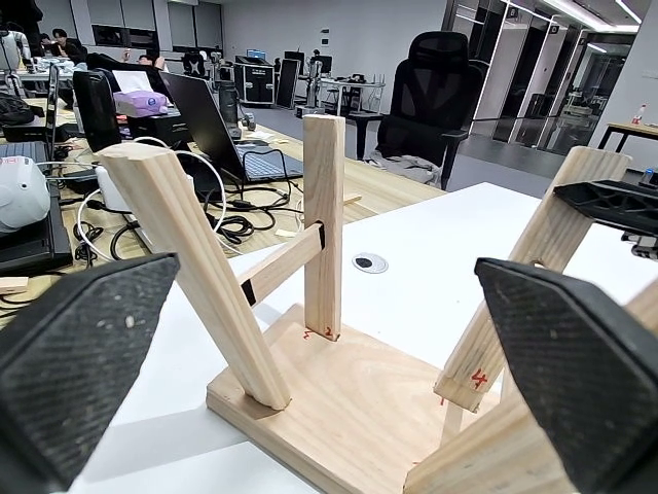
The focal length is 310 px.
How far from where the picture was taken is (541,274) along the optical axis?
0.072 m

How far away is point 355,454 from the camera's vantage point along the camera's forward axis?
232 millimetres

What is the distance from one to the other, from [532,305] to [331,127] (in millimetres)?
190

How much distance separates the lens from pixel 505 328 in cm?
8.2

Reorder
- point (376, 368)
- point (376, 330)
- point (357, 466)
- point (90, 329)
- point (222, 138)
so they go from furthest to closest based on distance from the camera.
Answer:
point (222, 138)
point (376, 330)
point (376, 368)
point (357, 466)
point (90, 329)

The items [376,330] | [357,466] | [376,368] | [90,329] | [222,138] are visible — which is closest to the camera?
[90,329]

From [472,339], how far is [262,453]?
0.618 ft

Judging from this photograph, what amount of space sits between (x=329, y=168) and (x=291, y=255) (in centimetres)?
7.4

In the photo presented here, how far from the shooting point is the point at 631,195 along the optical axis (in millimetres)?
196

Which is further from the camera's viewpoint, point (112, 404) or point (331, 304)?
point (331, 304)

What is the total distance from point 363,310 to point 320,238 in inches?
7.53

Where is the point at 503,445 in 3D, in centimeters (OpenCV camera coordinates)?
(7.3, 7.9, 13.0)

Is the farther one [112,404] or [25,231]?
[25,231]

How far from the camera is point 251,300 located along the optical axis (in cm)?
19.2

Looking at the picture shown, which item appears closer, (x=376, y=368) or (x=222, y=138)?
(x=376, y=368)

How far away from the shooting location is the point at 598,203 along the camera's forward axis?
0.680 ft

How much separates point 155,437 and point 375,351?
0.207 metres

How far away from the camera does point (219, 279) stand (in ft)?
0.540

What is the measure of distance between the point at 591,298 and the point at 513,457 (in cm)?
10.1

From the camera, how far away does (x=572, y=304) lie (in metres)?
0.060

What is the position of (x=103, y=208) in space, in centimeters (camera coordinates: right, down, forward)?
(-42.1, -8.7, 58.7)

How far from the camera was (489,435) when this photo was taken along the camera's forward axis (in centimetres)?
13.6

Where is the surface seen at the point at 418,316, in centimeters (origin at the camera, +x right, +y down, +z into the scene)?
(12.6, 8.4, 42.6)
